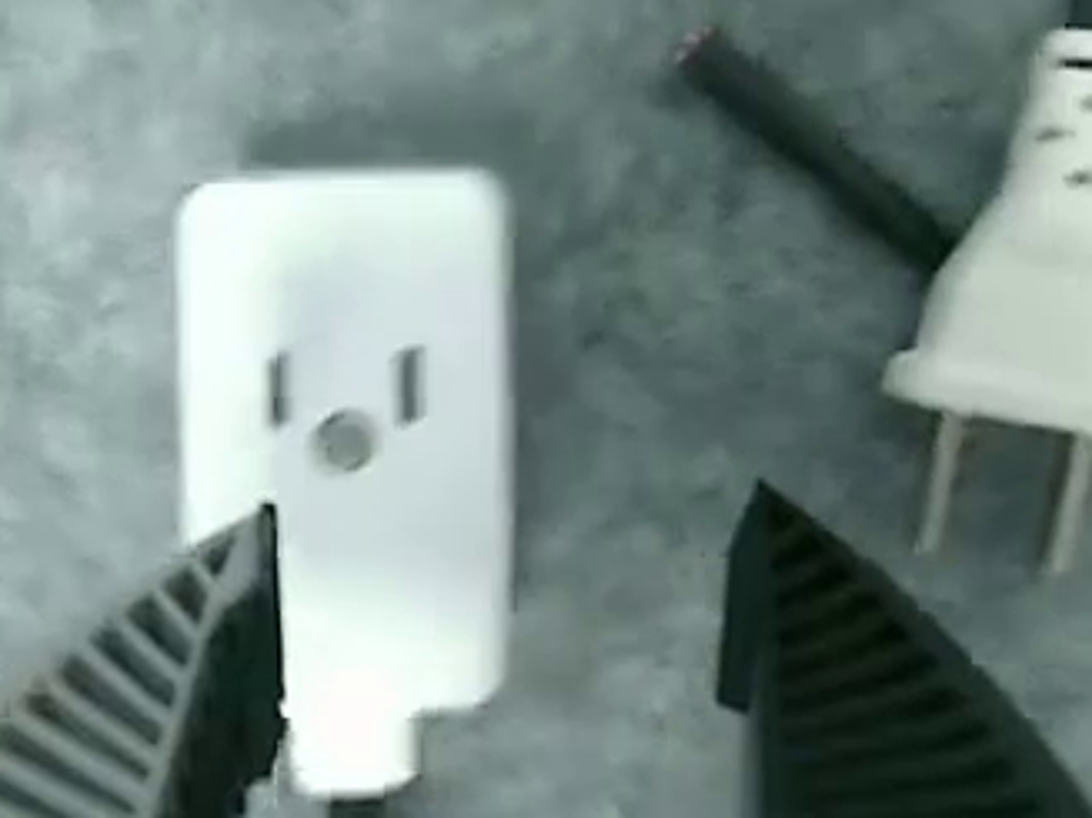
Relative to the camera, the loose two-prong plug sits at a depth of 13 centimeters.
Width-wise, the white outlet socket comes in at 3 centimeters.
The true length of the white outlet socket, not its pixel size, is 6 centimeters.
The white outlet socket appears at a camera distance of 13 centimeters.
